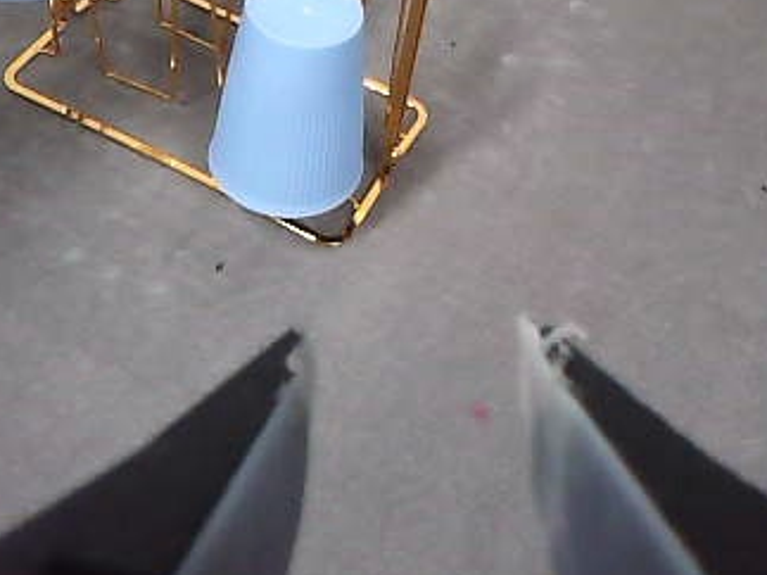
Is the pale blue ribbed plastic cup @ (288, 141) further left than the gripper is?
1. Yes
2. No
1. Yes
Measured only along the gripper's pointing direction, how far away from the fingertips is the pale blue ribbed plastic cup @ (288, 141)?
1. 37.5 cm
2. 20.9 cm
1. 37.5 cm
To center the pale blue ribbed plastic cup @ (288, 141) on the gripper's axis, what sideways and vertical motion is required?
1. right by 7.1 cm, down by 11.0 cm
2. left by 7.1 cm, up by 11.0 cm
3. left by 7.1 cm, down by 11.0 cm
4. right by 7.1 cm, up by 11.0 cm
3. left by 7.1 cm, down by 11.0 cm
